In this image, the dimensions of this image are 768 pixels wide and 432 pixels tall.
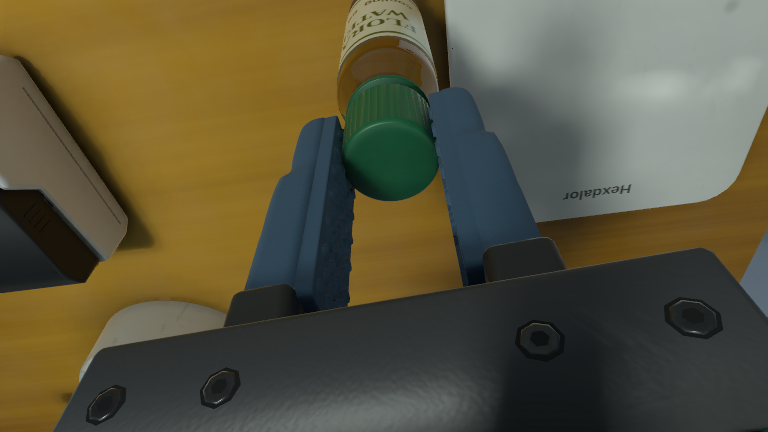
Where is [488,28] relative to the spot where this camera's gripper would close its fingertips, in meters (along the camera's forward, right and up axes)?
(0.094, 0.049, 0.068)

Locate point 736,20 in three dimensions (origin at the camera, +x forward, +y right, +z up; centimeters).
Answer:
(21.2, 16.8, 9.3)

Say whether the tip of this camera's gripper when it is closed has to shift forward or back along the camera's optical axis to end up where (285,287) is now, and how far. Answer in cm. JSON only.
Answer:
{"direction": "back", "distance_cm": 5.0}

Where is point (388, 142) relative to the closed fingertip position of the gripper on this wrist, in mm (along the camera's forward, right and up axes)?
(-16, -1, -5)

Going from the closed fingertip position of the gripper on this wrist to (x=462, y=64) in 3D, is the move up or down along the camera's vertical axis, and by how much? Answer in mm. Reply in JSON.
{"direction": "up", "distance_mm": 54}

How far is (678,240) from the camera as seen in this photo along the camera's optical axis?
0.328 meters

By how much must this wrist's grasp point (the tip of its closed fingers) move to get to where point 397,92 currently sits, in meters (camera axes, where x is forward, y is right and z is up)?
(-0.009, 0.002, 0.008)

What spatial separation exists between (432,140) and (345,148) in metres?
0.020

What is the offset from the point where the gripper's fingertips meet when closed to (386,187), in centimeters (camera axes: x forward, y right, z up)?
(-0.8, -0.1, -1.5)

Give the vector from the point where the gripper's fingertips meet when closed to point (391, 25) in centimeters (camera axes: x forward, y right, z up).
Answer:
(1.8, 0.1, 3.7)

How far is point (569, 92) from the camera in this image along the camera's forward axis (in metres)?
0.234

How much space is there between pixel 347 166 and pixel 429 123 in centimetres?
2.2

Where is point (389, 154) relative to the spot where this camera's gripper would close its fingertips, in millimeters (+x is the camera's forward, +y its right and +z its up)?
(-14, 0, -8)

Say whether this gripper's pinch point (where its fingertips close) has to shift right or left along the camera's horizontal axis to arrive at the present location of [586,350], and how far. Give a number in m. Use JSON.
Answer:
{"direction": "right", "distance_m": 0.018}

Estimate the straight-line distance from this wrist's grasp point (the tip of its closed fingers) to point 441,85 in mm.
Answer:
144

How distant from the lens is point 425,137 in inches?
4.01

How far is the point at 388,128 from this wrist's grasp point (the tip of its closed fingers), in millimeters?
19

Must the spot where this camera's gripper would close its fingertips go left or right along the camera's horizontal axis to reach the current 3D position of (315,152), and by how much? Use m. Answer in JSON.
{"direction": "left", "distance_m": 0.017}

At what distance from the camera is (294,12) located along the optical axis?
0.737ft

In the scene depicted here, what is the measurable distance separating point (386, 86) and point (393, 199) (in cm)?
2.9
